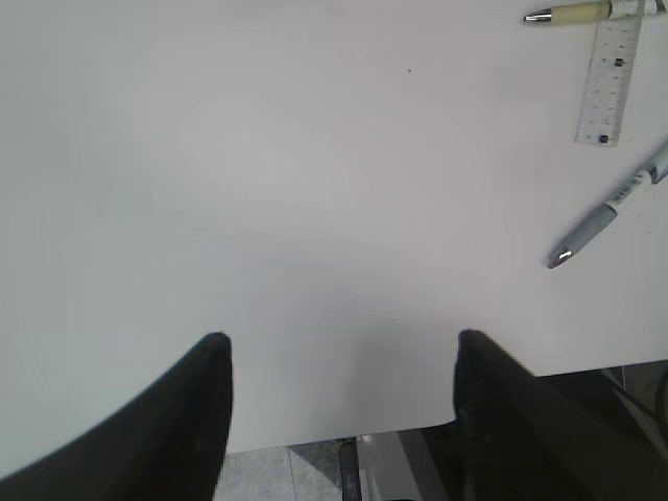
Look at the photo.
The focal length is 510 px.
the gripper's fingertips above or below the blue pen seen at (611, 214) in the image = Below
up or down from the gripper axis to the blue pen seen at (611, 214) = Down
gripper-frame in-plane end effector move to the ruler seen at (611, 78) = Right 18.2 centimetres; up 4.5 centimetres
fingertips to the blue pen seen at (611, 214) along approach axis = 22.6 centimetres
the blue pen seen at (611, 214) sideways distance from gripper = Right 18.0 centimetres
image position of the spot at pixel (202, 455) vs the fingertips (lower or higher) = Lower
